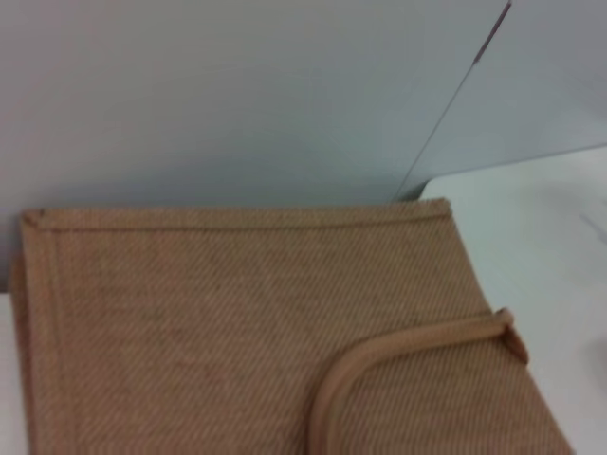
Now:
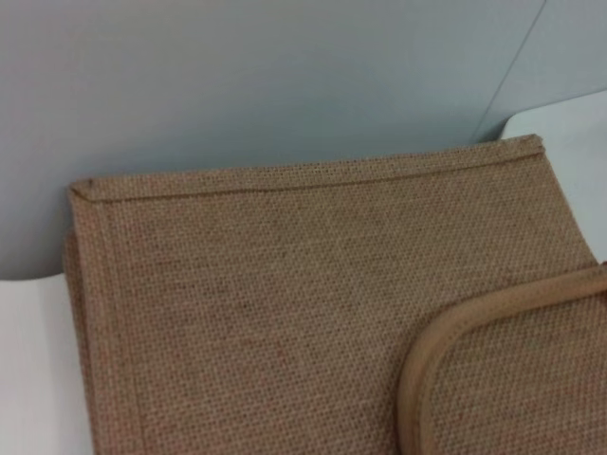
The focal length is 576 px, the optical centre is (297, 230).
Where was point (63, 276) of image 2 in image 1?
[8, 296]
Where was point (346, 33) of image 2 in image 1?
[286, 99]
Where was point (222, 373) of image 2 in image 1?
[153, 391]
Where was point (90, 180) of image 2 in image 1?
[42, 210]
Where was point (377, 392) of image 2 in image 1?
[292, 414]
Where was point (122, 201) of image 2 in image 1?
[70, 231]
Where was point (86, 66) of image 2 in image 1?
[51, 109]
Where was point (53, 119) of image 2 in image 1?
[15, 153]
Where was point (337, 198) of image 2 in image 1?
[269, 241]
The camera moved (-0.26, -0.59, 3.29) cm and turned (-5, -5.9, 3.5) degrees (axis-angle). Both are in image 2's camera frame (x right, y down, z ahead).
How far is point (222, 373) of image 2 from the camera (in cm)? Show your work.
Same point in image 1: (153, 391)
Lens distortion: small
With the camera's turn undone = (153, 391) rotated by (5, 5.9, -3.5) degrees = (225, 342)
Parallax in y = 342 − 373 = -31 px
Pixels from centre = 342 − 230 = 112 px
Depth = (focal length × move down − pixels from centre × move ahead) / parallax = (576 × (-0.59) − 112 × 3.29) / (-31) = (-339.84 − 368.48) / (-31) = -708.32 / (-31) = 22.8 cm
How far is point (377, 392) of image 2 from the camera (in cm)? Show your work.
Same point in image 1: (292, 414)
Lens distortion: small
With the camera's turn undone = (292, 414) rotated by (5, 5.9, -3.5) degrees = (360, 359)
Parallax in y = 359 − 392 = -33 px
Pixels from centre = 359 − 230 = 129 px
Depth = (focal length × move down − pixels from centre × move ahead) / parallax = (576 × (-0.59) − 129 × 3.29) / (-33) = (-339.84 − 424.41) / (-33) = -764.25 / (-33) = 23.2 cm
